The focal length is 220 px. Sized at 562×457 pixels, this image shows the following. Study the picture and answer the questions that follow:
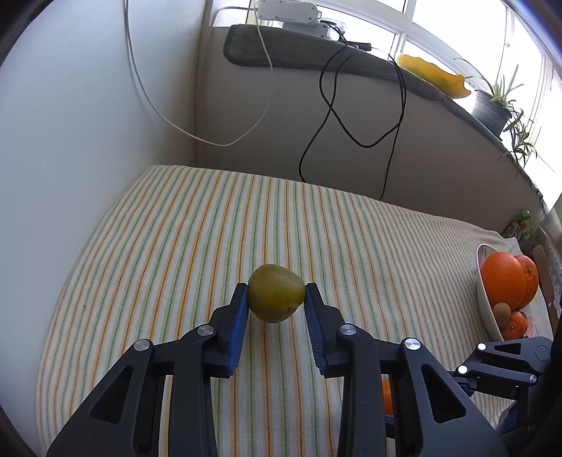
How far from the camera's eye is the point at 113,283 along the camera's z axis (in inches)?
4.72

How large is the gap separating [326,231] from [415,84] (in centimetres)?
36.4

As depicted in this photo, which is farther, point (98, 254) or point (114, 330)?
point (98, 254)

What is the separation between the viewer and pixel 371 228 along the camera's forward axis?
0.673ft

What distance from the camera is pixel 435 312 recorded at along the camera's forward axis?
14.8 centimetres

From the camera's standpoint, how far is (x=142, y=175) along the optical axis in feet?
0.68

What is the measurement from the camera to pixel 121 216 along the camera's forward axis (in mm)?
161

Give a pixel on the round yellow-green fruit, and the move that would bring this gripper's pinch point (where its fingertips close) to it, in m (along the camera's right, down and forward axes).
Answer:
[275, 293], offset (-0.001, -0.004, -0.024)

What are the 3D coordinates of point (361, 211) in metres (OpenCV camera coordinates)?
(0.091, -0.023, 0.221)

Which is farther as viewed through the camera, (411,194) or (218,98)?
(411,194)

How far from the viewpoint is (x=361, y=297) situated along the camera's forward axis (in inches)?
6.01

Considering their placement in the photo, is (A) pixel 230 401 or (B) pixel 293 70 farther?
(B) pixel 293 70

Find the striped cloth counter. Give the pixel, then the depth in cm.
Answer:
(175,228), 16.5 cm

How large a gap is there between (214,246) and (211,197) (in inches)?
2.32

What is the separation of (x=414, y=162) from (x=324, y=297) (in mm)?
424

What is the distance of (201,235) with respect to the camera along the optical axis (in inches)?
6.51

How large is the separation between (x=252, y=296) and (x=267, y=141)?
339mm

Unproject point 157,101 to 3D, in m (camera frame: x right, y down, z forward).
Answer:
(-0.151, -0.167, 0.205)

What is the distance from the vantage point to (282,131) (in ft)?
1.20
